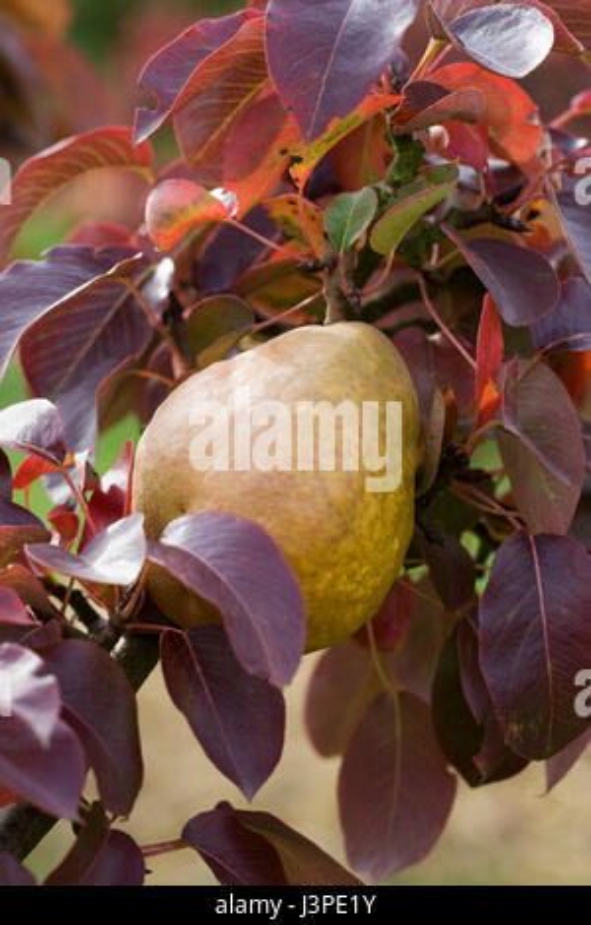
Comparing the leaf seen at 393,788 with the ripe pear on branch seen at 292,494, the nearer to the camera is the ripe pear on branch.
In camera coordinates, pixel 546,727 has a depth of 465 millimetres.
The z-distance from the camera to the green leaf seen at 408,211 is 463 millimetres.
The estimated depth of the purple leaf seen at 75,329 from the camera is 546 millimetres.
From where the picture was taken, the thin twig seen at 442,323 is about 510 millimetres away.
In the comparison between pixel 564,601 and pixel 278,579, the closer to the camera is pixel 278,579.
